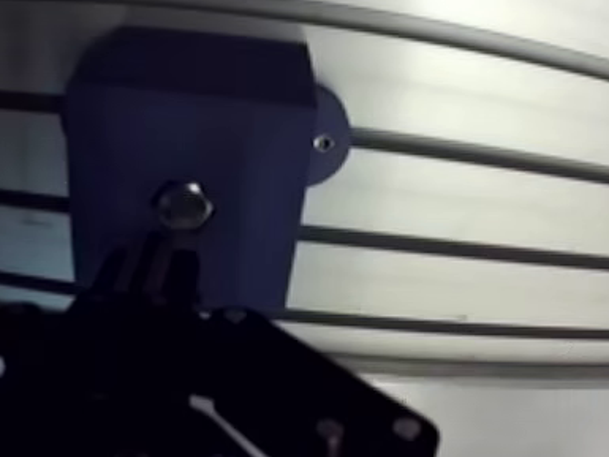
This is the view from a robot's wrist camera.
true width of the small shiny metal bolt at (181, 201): 18 mm.
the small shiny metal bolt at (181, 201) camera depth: 185 mm.
